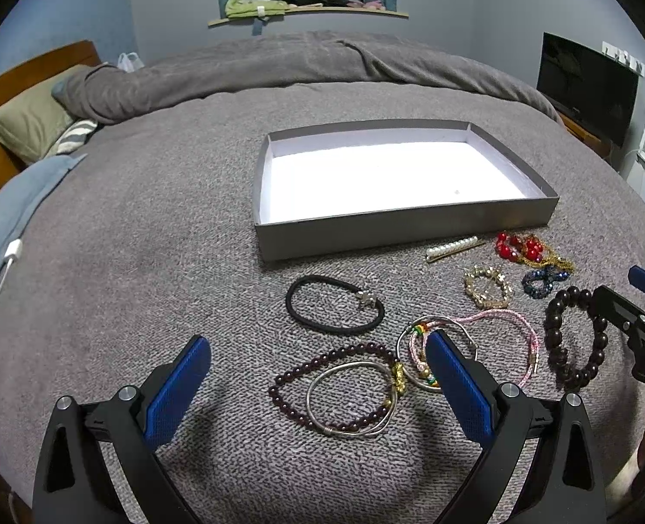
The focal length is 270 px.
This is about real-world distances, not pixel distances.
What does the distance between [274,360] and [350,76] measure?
72.9cm

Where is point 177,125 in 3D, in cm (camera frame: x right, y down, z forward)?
(-31.9, -30.2, 46.8)

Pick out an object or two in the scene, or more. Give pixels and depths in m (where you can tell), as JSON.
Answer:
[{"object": "grey blanket", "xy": [146, 244], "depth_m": 0.225}, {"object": "black hair tie", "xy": [334, 304]}, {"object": "shallow grey box", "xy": [405, 229], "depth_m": 0.188}, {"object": "pearl clip", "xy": [452, 249], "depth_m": 0.193}, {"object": "pink cord", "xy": [504, 322]}, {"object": "dark wooden bead bracelet", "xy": [577, 339]}]

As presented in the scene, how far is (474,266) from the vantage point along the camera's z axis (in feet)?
0.593

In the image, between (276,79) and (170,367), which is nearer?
(170,367)

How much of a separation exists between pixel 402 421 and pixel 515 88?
100.7 cm

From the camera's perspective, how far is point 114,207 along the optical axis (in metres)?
0.277

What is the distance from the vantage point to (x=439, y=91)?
56.3 centimetres

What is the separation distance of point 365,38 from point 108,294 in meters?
1.287

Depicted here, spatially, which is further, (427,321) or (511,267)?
(511,267)

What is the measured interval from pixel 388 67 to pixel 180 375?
0.794 m

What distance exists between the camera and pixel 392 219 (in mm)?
179

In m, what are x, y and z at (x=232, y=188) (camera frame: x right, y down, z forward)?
(-0.100, -0.081, 0.275)

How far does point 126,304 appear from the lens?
6.83 inches

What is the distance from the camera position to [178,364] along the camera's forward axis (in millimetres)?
84

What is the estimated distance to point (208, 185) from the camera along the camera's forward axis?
0.930ft

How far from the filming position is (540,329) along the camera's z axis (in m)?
0.137

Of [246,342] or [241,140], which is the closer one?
[246,342]
